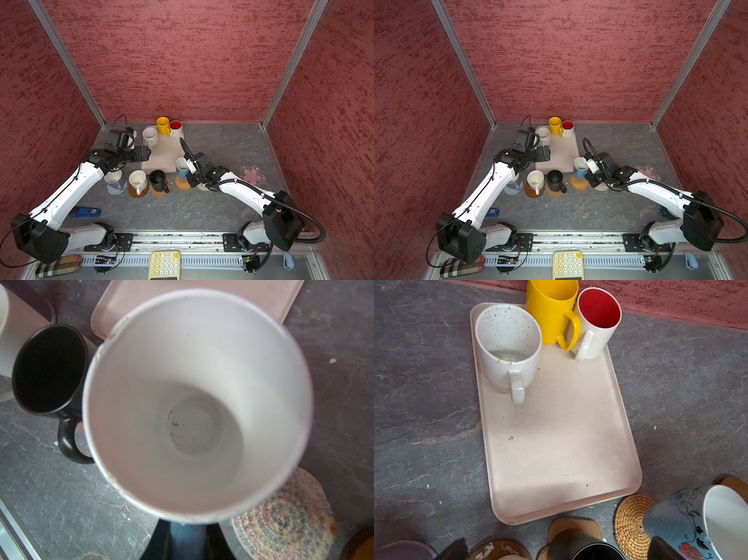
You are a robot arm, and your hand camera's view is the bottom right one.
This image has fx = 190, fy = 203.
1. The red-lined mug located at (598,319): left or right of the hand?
right
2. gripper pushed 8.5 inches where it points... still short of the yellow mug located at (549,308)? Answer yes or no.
yes
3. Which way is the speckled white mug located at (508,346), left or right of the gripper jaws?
left
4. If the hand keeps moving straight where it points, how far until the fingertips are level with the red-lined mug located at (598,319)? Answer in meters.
0.37 meters
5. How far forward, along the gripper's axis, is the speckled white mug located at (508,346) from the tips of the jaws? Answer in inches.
12 inches
